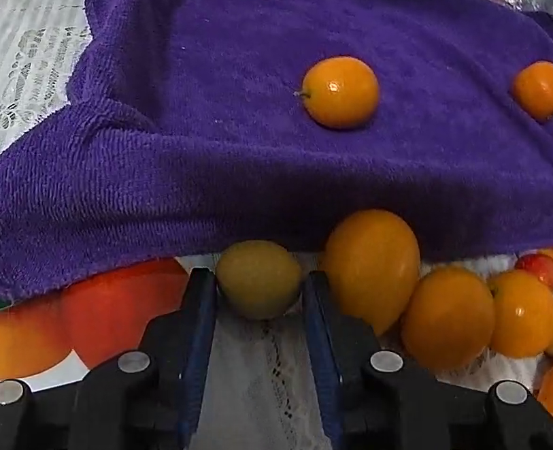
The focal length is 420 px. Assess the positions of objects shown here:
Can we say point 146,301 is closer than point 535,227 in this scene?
Yes

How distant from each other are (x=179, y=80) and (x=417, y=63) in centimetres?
14.8

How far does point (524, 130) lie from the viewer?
0.740ft

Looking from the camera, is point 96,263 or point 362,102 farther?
point 362,102

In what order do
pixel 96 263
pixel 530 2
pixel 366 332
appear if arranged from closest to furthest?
pixel 366 332 → pixel 96 263 → pixel 530 2

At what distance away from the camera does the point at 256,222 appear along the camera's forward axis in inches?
5.15

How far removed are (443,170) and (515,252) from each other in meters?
0.070

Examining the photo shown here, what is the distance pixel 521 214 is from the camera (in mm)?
154

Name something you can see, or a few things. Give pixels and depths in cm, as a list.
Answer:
- purple towel [300,126]: 17.5 cm
- small yellow-green fruit [258,278]: 11.5 cm

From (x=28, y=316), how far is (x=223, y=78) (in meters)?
0.131

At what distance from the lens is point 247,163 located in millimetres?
118

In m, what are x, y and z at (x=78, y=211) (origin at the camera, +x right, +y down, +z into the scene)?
(-0.053, -0.003, 0.105)

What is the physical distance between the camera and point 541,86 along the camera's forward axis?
0.222m

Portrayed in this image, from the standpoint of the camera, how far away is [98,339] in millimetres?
111

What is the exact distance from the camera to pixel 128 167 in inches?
4.15

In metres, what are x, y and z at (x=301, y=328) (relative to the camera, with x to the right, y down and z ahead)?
(0.008, 0.033, 0.132)

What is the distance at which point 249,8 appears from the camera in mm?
223

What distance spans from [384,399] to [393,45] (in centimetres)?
22.7
